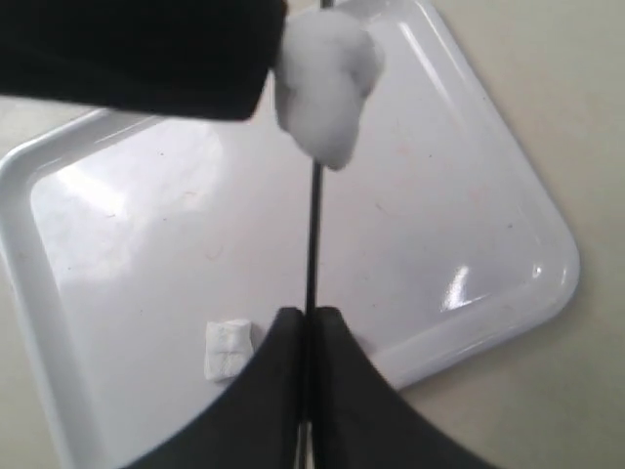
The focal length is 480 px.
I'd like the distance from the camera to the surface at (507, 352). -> 8.8 inches
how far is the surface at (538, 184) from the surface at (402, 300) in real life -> 3.4 inches
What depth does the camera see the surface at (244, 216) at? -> 9.9 inches
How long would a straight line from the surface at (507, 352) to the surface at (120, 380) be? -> 7.4 inches
